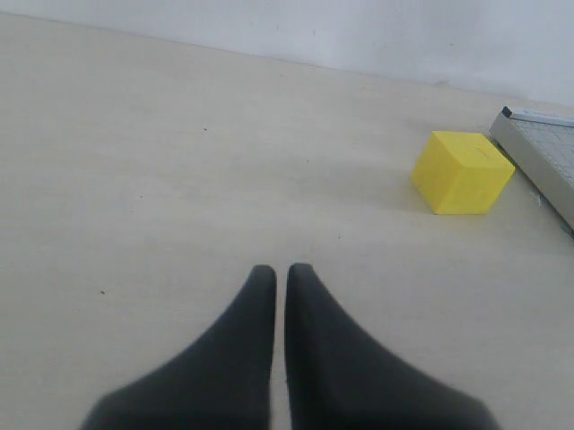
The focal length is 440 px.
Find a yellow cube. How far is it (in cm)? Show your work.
Position in the image: (461, 174)
Edges: (423, 151), (496, 197)
Apparent span = √((496 − 423)² + (197 − 151)²) = 86 px
True span ≈ 8.3 cm
Distance = focal length × true span ÷ apparent span = 440 × 8.3 ÷ 86 = 42.5 cm
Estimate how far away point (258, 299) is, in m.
0.094
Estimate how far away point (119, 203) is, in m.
0.363
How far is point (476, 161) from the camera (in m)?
0.418
